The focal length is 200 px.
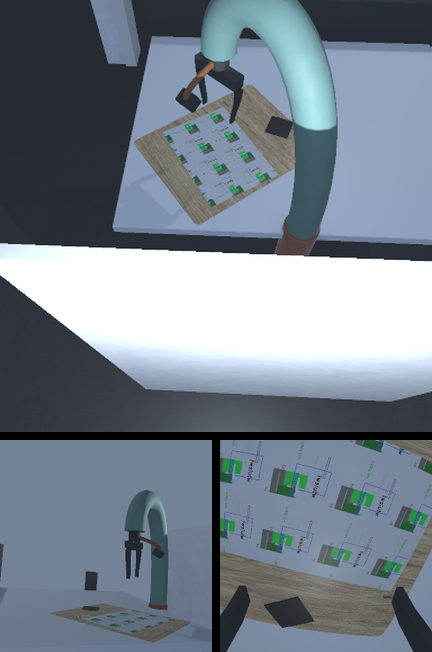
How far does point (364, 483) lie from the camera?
0.23 m

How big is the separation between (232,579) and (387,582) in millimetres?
257

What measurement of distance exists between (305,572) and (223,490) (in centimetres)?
16.8

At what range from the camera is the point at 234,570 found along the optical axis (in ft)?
0.99

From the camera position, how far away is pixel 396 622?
36.7 cm

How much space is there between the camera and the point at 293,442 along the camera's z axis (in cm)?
20.9

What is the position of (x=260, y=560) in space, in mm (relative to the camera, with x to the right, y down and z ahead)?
(-98, 22, 291)

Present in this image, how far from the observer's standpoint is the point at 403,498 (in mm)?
243

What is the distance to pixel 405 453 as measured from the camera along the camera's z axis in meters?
0.21

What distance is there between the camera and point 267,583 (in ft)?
1.03

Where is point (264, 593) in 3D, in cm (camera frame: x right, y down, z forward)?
(-10.5, 8.1, 32.5)

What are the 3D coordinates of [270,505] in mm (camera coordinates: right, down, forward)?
(-72, -52, 248)

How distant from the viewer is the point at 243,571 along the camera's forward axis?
0.30 metres

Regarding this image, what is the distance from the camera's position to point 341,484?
0.772ft
